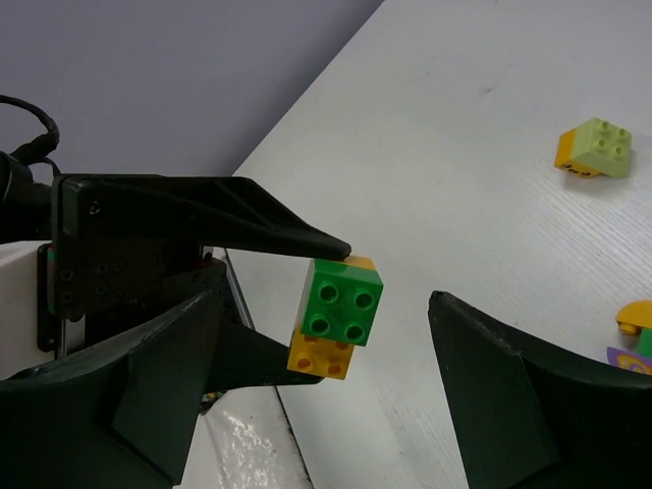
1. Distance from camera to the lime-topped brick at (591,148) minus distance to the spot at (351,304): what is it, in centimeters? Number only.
13.7
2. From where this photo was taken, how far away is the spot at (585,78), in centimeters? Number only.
38.4
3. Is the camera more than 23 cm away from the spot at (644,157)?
yes
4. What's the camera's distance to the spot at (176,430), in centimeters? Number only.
10.9
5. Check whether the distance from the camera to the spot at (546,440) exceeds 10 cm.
no
